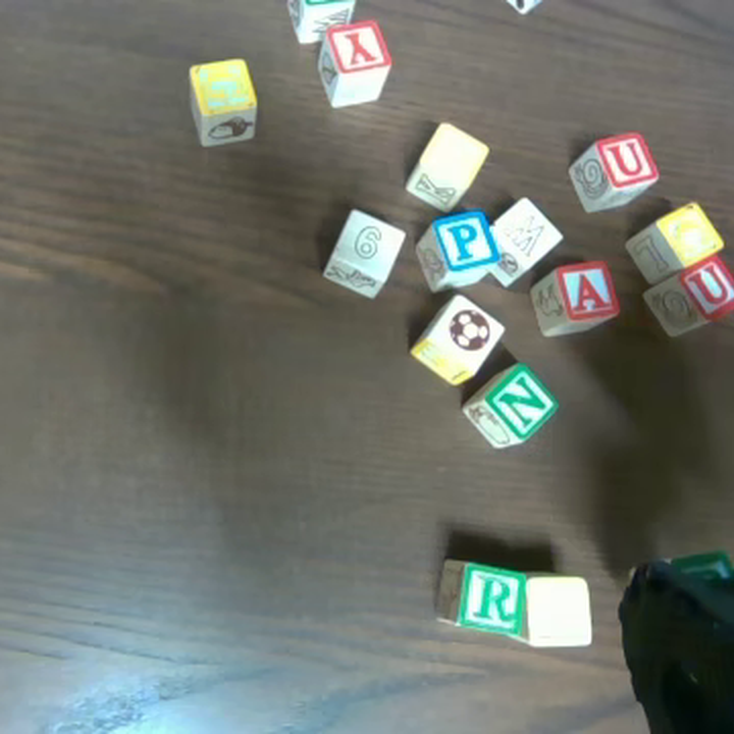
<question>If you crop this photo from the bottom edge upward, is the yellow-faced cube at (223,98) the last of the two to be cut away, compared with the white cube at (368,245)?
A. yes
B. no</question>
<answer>A</answer>
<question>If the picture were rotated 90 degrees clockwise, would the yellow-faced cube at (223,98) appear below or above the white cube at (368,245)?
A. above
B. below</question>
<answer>A</answer>
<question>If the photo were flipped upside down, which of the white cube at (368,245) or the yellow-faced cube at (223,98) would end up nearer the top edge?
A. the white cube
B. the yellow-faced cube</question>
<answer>A</answer>
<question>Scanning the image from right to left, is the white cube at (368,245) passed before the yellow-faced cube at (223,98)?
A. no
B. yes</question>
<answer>B</answer>
